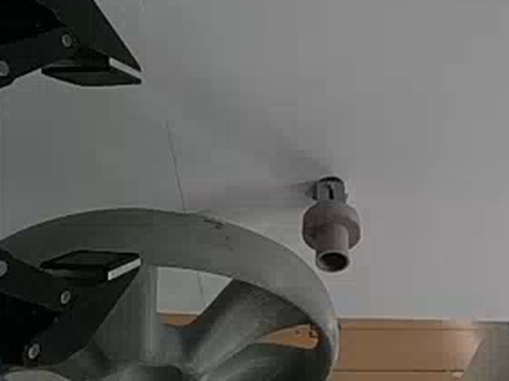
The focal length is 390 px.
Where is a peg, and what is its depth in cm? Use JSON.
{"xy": [331, 226], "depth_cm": 43.6}
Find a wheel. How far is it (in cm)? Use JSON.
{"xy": [266, 260], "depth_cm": 24.6}
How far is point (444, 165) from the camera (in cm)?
49.7
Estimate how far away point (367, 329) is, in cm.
148.1
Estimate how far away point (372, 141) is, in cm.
47.8
